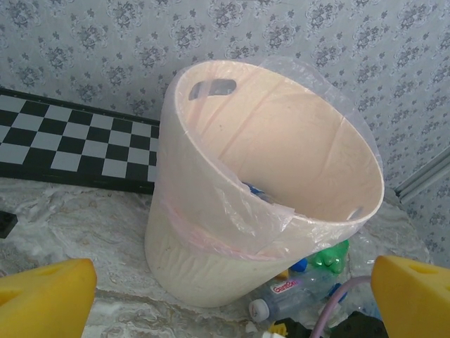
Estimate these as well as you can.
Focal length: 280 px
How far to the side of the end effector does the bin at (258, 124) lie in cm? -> right: 4.4
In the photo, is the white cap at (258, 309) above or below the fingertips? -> Below
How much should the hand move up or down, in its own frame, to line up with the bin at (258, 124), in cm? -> down: 6.1
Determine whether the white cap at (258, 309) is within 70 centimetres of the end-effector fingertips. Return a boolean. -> True
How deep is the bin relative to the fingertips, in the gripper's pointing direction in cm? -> 38.1
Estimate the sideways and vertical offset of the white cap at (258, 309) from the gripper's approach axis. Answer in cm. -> right: 4.3 and down: 31.3
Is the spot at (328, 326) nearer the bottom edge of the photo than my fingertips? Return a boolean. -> True
